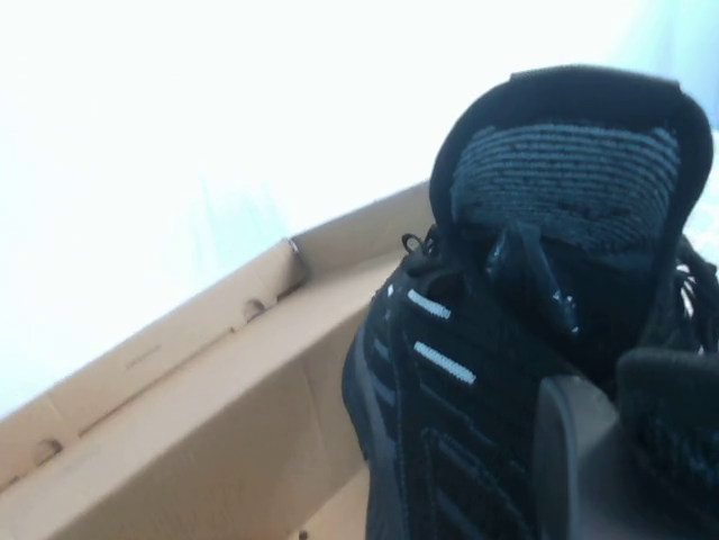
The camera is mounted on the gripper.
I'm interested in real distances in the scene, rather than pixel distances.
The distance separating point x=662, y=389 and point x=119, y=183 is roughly 44.7 cm.
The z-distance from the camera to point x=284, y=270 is 58.8 cm.
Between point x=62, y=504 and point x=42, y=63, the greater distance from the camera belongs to point x=42, y=63.
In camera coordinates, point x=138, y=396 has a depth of 51.4 cm.
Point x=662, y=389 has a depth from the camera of 10.0 cm.
